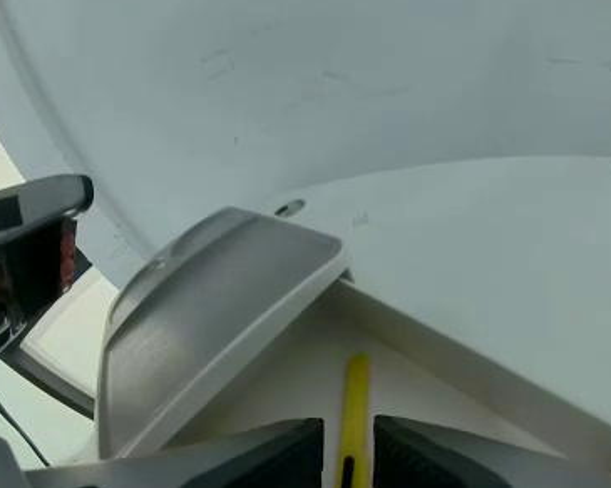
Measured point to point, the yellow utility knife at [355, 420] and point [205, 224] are 0.28 meters apart.
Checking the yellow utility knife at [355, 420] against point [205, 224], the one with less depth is the yellow utility knife at [355, 420].
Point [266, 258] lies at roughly 0.18 meters from the camera.
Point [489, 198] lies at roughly 0.26 meters from the camera.
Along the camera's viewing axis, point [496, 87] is 0.49 meters out.
